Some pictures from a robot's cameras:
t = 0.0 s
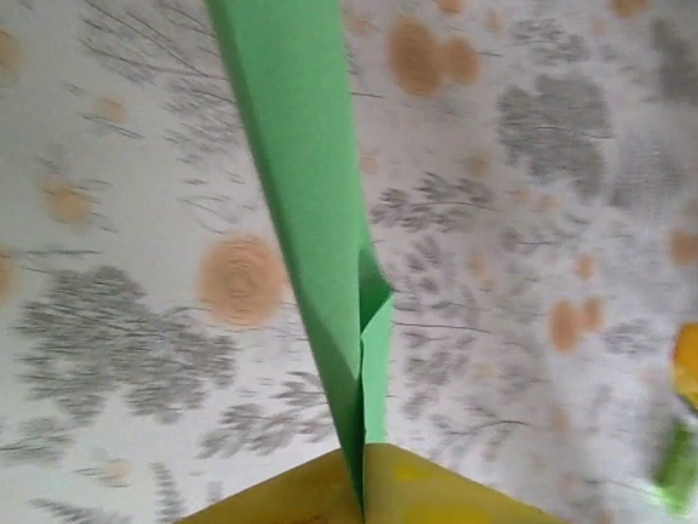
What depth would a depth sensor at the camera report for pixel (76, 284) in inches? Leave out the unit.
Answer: 8.3
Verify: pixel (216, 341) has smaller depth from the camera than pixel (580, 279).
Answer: Yep
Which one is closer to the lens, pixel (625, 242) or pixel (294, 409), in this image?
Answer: pixel (294, 409)
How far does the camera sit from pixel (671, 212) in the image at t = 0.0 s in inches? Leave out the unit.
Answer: 20.8
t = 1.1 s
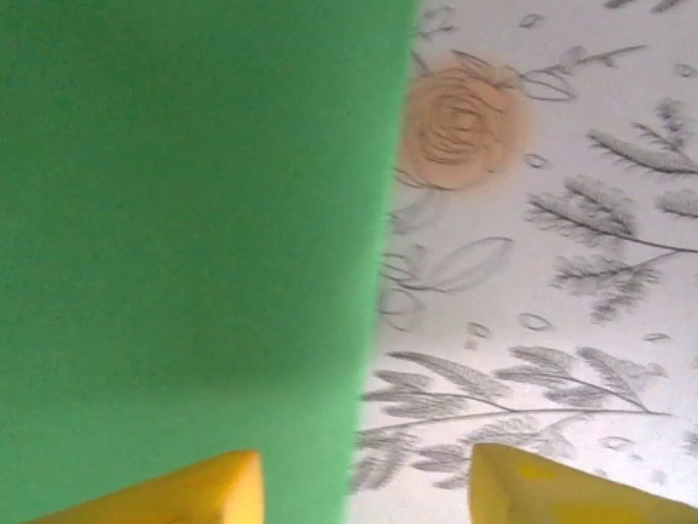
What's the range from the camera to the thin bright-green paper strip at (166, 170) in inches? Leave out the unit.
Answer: 4.9
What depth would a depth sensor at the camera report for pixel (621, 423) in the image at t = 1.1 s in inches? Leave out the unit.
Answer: 5.2
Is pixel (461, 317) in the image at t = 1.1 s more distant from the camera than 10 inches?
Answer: Nope
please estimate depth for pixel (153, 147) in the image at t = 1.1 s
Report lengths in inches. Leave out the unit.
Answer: 4.9
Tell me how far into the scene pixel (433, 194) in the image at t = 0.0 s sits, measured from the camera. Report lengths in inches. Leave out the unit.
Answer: 13.0
